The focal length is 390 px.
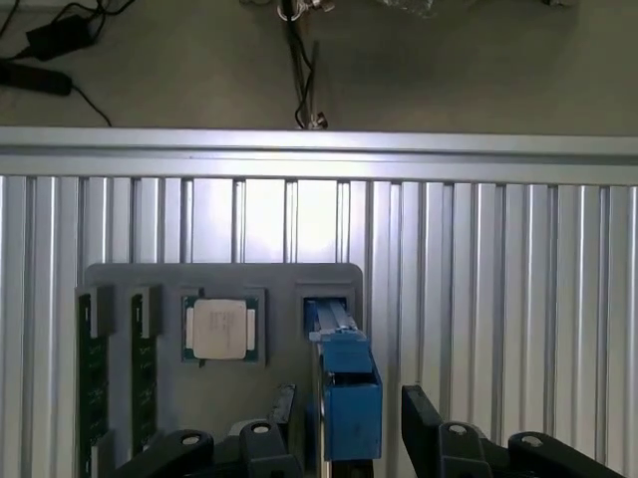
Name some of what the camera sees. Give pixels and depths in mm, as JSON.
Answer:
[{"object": "disk", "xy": [346, 350], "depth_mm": 142}]

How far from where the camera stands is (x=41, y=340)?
0.959ft

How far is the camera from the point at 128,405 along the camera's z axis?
288 mm

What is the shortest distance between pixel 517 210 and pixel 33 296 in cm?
37.4

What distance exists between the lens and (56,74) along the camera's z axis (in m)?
1.126

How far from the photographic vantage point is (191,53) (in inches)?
44.91

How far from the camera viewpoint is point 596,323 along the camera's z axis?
0.297 metres

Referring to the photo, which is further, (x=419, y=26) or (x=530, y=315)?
(x=419, y=26)

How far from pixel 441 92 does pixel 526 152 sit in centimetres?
92.5

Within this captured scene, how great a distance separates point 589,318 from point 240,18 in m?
1.194

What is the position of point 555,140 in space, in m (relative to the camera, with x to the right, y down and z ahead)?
(0.182, -0.079, 0.298)

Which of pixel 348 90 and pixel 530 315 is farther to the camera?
pixel 348 90

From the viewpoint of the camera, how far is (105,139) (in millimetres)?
297

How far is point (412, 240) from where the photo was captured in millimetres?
298

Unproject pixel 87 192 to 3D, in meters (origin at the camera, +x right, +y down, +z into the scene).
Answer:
(-0.177, -0.039, 0.297)

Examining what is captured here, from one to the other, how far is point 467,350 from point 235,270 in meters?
0.184

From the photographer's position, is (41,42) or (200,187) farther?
(41,42)

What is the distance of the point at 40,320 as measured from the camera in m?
0.293
